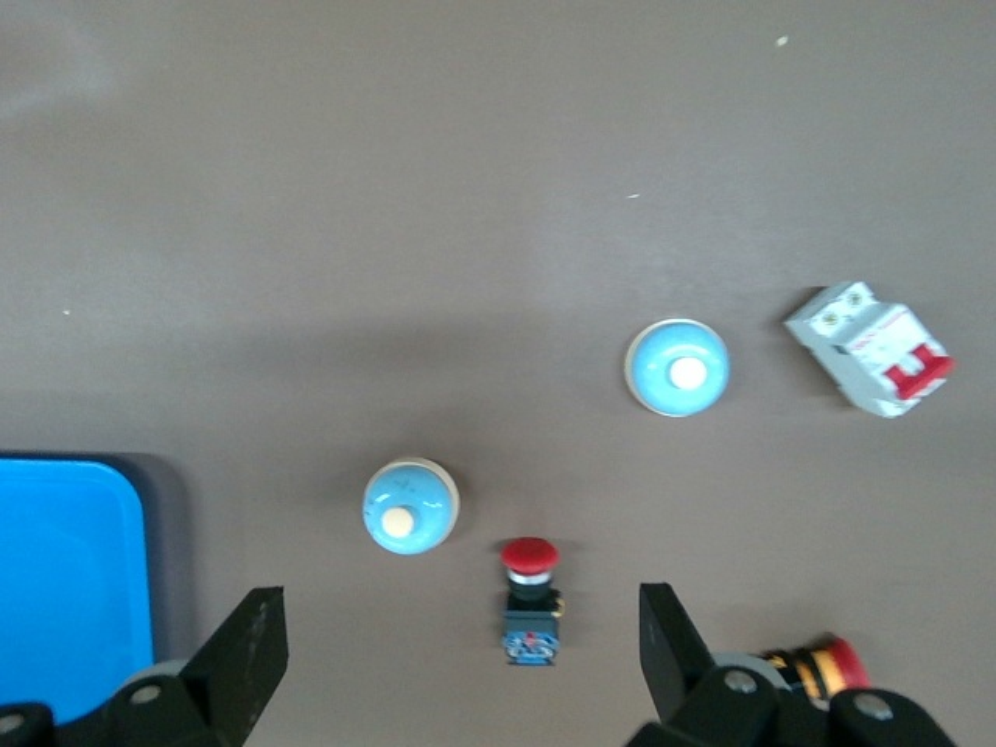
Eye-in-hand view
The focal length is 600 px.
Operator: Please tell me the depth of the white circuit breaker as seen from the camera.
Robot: approx. 0.324 meters
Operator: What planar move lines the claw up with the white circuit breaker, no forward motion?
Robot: right: 0.212 meters; up: 0.058 meters
